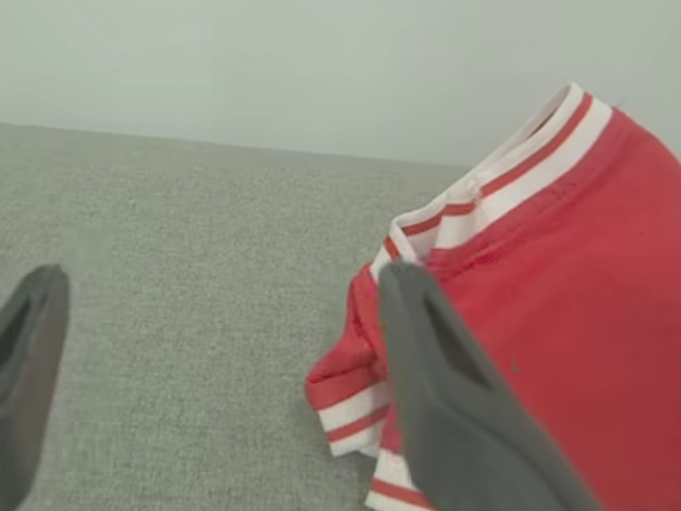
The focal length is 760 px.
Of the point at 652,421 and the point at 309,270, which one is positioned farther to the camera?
the point at 309,270

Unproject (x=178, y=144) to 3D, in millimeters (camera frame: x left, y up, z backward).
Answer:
(104, 72, -479)

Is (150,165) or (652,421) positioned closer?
(652,421)

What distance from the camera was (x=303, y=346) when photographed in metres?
0.30

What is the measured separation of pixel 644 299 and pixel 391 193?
213mm

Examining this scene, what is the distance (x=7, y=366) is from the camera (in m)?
0.08

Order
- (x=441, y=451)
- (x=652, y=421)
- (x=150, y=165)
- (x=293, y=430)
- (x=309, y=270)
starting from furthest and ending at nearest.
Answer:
(x=150, y=165) → (x=309, y=270) → (x=293, y=430) → (x=652, y=421) → (x=441, y=451)

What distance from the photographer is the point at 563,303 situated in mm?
238

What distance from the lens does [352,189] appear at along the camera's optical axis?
1.421 ft

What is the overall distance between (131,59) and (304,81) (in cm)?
14.7

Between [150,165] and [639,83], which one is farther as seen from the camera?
[639,83]

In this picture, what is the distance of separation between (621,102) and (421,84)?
6.51 inches

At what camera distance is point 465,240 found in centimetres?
24.6

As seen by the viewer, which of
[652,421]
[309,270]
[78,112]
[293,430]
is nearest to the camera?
[652,421]

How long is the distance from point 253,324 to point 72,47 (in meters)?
0.42

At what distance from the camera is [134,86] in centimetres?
63.2

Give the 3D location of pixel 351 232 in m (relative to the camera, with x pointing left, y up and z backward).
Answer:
(-0.005, 0.011, -0.382)

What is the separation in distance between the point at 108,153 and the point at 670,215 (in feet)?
1.04

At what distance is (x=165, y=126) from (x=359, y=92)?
0.17 meters

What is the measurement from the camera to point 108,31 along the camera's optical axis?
23.99 inches

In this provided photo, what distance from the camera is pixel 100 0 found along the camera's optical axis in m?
0.60

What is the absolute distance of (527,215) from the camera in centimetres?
24.7

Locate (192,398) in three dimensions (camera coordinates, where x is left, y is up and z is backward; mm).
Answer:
(52, -51, -265)
